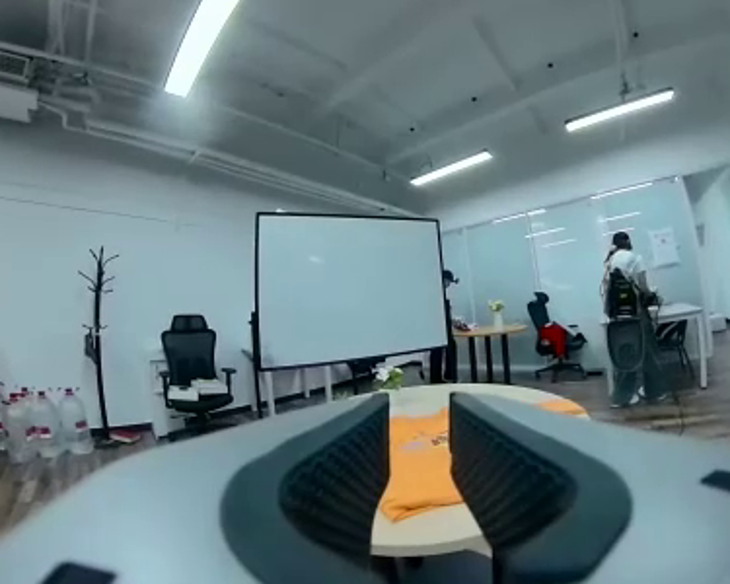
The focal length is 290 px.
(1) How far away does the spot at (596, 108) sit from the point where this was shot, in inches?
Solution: I'd say 108.8 in.
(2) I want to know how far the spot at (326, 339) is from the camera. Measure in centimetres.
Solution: Maybe 171.7 cm.
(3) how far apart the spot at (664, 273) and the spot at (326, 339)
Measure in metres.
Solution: Best guess: 3.944 m.
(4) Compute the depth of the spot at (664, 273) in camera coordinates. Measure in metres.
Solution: Maybe 2.474 m.
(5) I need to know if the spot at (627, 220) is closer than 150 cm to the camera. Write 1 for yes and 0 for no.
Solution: 0
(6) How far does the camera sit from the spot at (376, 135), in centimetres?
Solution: I'd estimate 414.4 cm.
